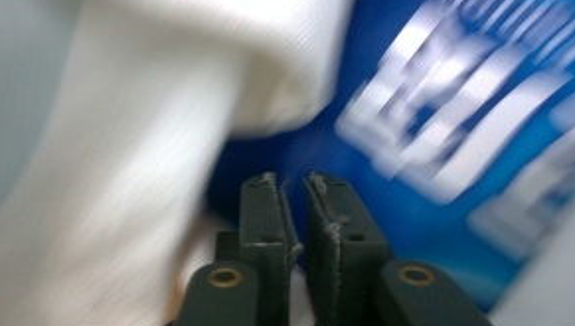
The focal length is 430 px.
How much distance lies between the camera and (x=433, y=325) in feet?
0.191

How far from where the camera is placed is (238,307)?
6.2 cm

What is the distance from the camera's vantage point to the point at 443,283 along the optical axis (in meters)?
0.068

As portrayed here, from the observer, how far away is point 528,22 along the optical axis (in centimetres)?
11.6

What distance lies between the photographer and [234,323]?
5.8cm

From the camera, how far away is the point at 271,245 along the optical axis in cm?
7.9

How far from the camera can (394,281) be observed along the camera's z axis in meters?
0.067

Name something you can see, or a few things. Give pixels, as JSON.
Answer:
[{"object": "blue packet", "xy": [475, 119]}]
